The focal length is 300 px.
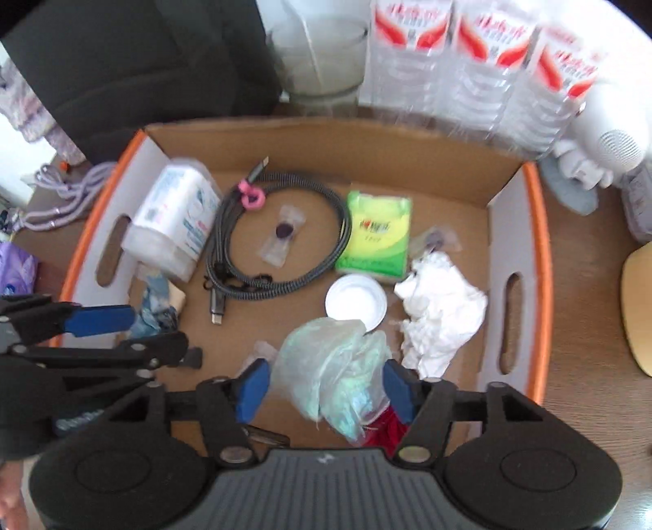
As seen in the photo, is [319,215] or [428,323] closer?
[428,323]

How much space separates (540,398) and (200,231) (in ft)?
0.864

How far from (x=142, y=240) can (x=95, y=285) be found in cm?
7.3

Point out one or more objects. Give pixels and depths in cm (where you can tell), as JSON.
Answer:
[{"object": "glass jar", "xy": [318, 56]}, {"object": "white lid", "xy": [356, 304], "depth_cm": 20.7}, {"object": "green tissue pack", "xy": [376, 236], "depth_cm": 21.4}, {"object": "lilac cord", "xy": [69, 195]}]

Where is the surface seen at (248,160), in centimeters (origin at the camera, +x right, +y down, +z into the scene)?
(-7.0, -12.0, 24.7)

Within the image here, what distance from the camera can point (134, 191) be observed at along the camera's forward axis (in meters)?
0.228

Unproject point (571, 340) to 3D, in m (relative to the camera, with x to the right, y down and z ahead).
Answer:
(0.211, 0.040, 0.197)

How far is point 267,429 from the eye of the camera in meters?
0.205

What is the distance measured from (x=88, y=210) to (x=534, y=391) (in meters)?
0.475

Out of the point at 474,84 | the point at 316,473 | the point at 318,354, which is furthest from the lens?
the point at 474,84

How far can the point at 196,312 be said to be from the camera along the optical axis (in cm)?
23.4

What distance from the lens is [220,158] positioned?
0.825 ft

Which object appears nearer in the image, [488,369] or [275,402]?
[488,369]

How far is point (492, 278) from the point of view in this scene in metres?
0.212

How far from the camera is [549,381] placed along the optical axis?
19.1 centimetres

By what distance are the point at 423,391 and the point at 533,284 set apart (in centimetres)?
11.9

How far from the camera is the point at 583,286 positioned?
20.7 cm

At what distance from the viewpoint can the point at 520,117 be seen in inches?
7.51
